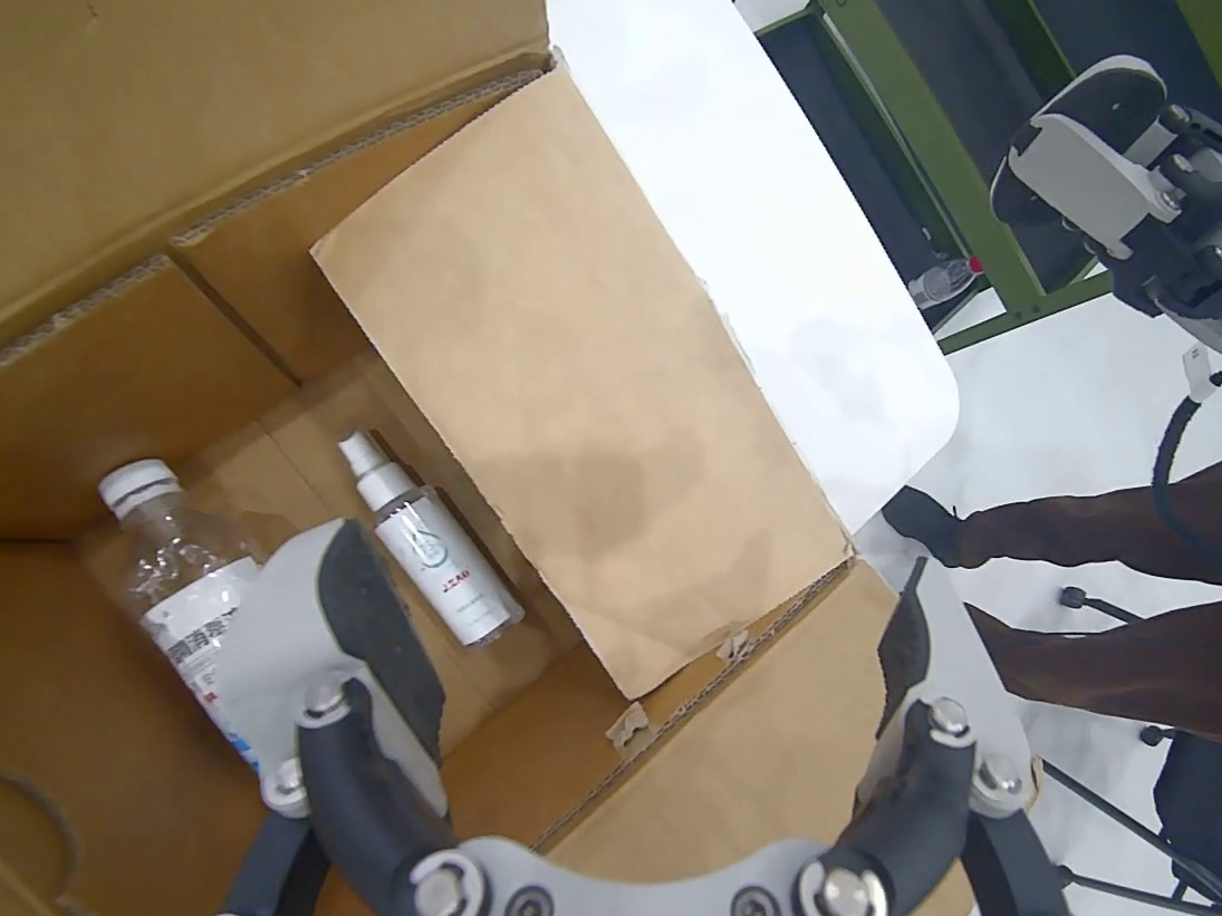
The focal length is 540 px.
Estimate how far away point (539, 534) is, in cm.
22.5
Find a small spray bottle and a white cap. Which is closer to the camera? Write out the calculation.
Small spray bottle: pixel (436, 567), depth ≈ 28.8 cm
White cap: pixel (141, 488), depth ≈ 24.0 cm
Depths: 24.0 < 28.8
Closer: white cap
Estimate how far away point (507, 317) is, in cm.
20.7
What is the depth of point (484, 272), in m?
0.203
